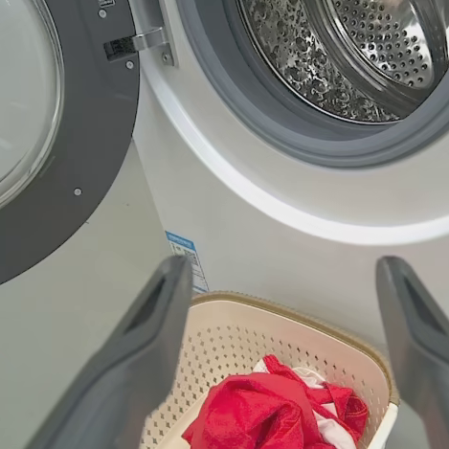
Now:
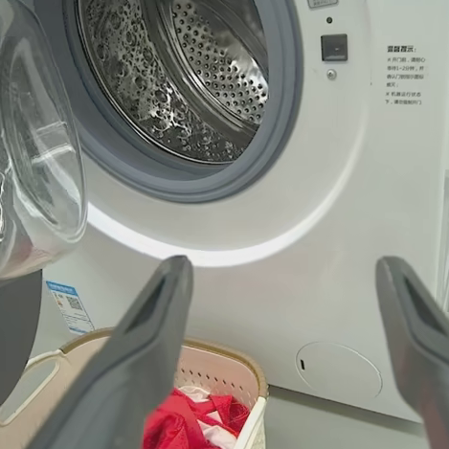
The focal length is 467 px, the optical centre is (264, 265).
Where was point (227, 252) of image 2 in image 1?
[373, 228]
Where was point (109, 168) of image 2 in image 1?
[247, 119]
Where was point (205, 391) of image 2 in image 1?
[320, 376]
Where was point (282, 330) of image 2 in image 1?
hidden
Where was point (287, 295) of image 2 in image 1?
[437, 288]
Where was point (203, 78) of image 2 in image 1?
[348, 27]
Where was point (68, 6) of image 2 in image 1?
out of view
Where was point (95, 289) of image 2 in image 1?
[213, 249]
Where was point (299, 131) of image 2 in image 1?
out of view
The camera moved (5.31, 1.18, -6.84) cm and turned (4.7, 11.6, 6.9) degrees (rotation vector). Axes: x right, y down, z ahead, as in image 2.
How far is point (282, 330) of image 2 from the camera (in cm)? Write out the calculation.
Match in image 1: hidden, so can't triangulate
Depth by eye ≈ 59.4 cm
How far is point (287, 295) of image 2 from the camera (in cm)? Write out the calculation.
Match in image 1: (437, 288)
Lens distortion: small
Corrected for the turn = (437, 288) rotated by (-4.7, -11.6, -6.9) degrees = (340, 310)
Parallax in x = 340 - 287 = 53 px
Pixels from centre = 340 - 264 = 76 px
Depth = (focal length * move right - pixels from centre * move ahead) / parallax = (467 * 5.31 - 76 * (-6.84)) / 53 = (2479.77 - (-519.84)) / 53 = 2999.61 / 53 = 56.6 cm
